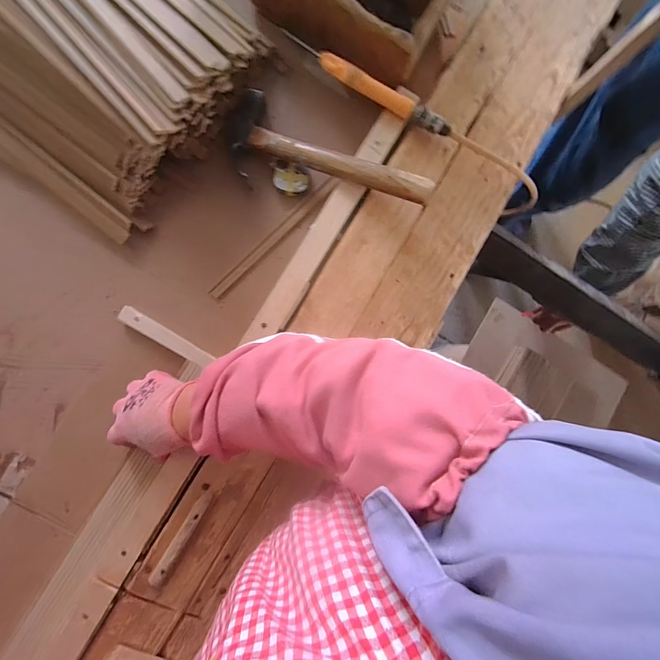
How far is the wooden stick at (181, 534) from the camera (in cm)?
37.9
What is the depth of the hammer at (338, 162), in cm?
41.2
